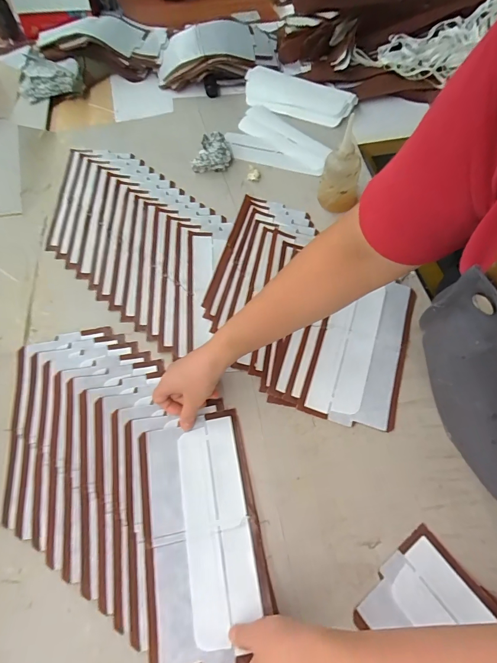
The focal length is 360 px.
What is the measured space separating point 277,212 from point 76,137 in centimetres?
44.0

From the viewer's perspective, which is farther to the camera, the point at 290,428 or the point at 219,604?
the point at 290,428

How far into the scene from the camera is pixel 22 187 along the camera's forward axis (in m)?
0.664

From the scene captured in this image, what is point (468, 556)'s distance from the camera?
16.15 inches

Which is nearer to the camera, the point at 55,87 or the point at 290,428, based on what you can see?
the point at 290,428

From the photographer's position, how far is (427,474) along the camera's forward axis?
0.453m

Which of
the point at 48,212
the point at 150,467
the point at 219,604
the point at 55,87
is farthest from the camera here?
the point at 55,87

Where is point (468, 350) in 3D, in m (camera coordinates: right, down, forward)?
(0.143, 0.012, 0.232)

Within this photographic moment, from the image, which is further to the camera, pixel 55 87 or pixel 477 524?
pixel 55 87

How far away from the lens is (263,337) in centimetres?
41.2

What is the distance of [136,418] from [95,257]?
286 mm

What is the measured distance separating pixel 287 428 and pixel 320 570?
15.5 centimetres

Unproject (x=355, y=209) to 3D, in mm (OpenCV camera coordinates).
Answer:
(103, -117, 341)

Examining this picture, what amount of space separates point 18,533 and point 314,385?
386 mm

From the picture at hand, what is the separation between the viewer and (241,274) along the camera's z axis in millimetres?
578

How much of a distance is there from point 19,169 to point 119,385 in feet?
1.550

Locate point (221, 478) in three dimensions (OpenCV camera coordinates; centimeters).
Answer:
(-3.2, 17.7, 45.6)

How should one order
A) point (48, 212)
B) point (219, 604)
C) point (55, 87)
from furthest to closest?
point (55, 87)
point (48, 212)
point (219, 604)

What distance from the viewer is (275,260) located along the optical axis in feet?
1.914

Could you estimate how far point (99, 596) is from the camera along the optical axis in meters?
0.401

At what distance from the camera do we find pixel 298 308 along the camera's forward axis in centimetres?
38.8

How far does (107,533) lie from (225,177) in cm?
60.0

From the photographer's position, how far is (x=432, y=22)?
0.820 m
